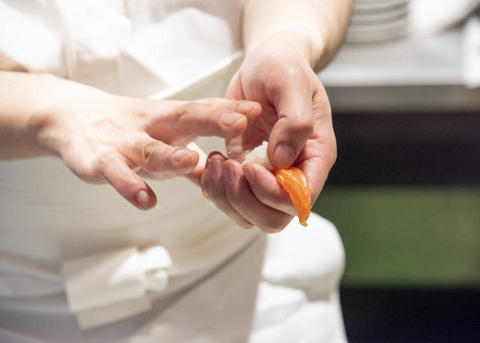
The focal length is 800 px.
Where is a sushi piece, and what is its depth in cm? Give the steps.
Pixel: (286, 182)
Opposite edges: (255, 148), (310, 208)
Span in the image = sqrt((310 - 255)^2 + (208 - 148)^2) = 81 px
Actual span ≈ 5.5 cm
Depth = focal length * actual span / span in the image = 800 * 5.5 / 81 = 54.3 cm
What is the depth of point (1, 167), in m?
0.632
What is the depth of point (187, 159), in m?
0.513
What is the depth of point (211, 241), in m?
0.720
